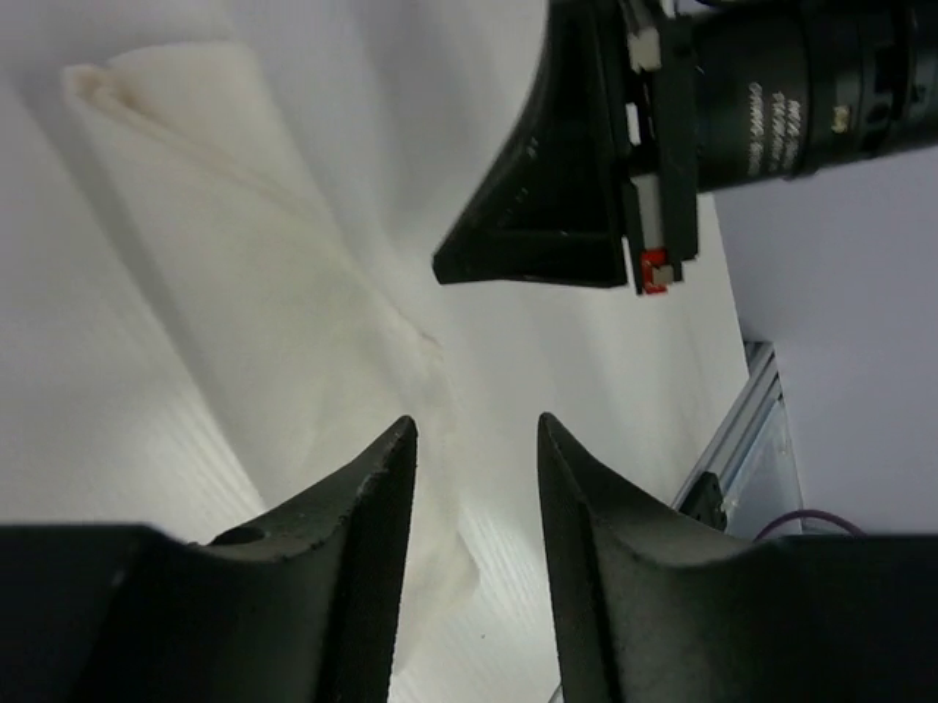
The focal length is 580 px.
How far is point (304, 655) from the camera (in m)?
0.061
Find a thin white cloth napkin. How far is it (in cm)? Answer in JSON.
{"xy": [304, 362], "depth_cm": 25.0}
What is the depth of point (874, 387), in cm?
61.9
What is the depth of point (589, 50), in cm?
16.0
